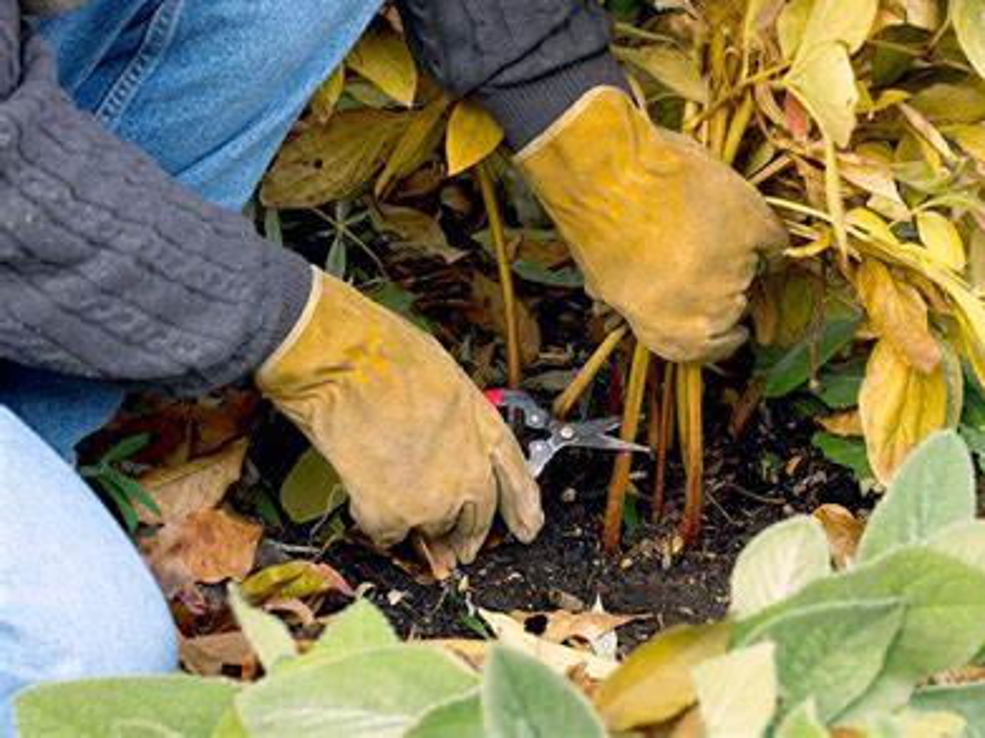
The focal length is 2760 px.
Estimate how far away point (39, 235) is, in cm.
155.0
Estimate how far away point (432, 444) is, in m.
1.781
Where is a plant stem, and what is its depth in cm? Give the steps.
Pixel: (502, 273)
Edges: (482, 162), (520, 384)
Span in pixels = sqrt((520 - 482)**2 + (384 - 162)**2) = 225 px
True span ~ 15.2 cm
Distance = focal length * true span / span in pixels = 2760 * 15.2 / 225 = 186.5 cm
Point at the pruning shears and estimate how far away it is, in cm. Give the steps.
Pixel: (557, 429)
Edges: (487, 399), (648, 452)
Span in pixels = sqrt((648 - 487)**2 + (452 - 399)**2) = 169 px
True span ~ 11.4 cm
Distance = focal length * true span / span in pixels = 2760 * 11.4 / 169 = 186.2 cm
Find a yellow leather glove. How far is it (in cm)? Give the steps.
Pixel: (399, 426)
Edges: (301, 318), (522, 540)
Span in pixels = sqrt((522 - 301)**2 + (540 - 318)**2) = 313 px
True span ~ 20.2 cm
Distance = focal length * true span / span in pixels = 2760 * 20.2 / 313 = 178.1 cm
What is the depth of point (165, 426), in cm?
189.6
